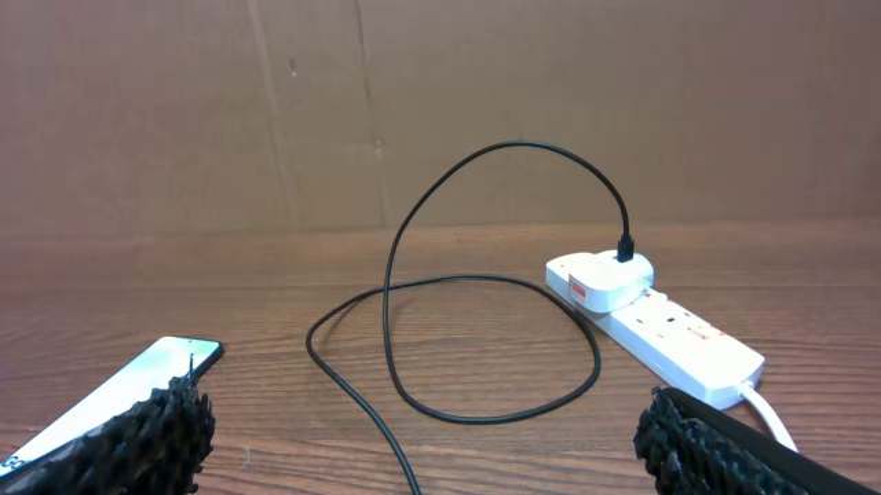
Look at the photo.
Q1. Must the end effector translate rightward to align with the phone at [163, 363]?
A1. no

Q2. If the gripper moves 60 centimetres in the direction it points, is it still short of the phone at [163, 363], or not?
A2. no

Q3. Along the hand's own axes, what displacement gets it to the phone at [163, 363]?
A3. left 24.8 centimetres, then down 19.1 centimetres, then forward 24.6 centimetres

